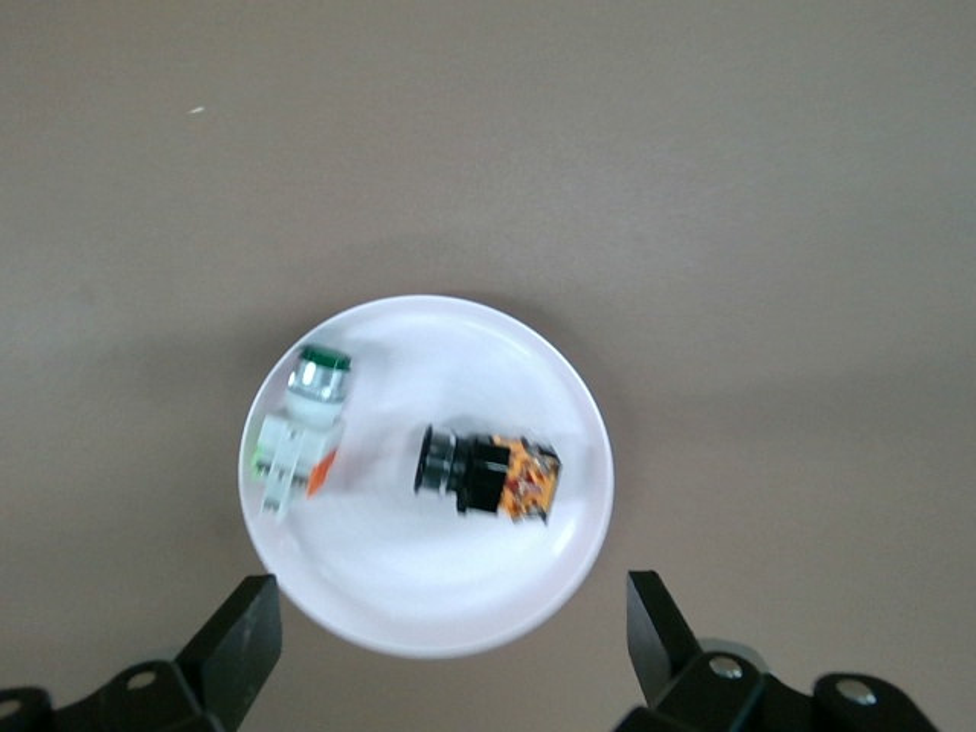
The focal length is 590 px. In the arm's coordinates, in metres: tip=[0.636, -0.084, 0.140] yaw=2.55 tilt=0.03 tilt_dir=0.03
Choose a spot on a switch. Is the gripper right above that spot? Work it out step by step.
Switch: at (491, 473)
Where the gripper would land: (471, 463)
Offset right in the picture ≈ 0.009 m
Offset up in the picture ≈ -0.005 m
Picture right, in the arm's axes = (cos(yaw), sin(yaw)) = (cos(2.55), sin(2.55)) = (-0.830, 0.558)
Picture up, in the arm's axes = (-sin(yaw), cos(yaw)) = (-0.558, -0.830)
Move = offset right * picture right + offset up * picture up = 0.009 * (-0.830, 0.558) + (-0.005) * (-0.558, -0.830) = (-0.005, 0.009) m
Target = tip + move = (0.636, -0.084) + (-0.005, 0.009) = (0.631, -0.075) m
Distance to move = sqrt((-0.005)^2 + 0.009^2) = 0.010 m
Lined up (within 0.02 m)? 0.010 < 0.02, so yes
